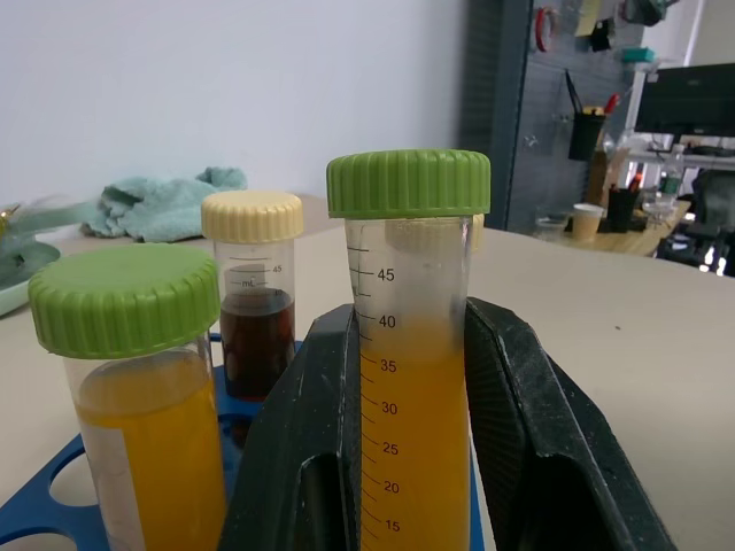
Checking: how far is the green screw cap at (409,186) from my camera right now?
About 8.0 centimeters.
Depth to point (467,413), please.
About 9.8 centimeters.
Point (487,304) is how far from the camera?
About 9.2 centimeters.
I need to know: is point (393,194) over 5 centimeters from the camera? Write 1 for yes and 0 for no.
1
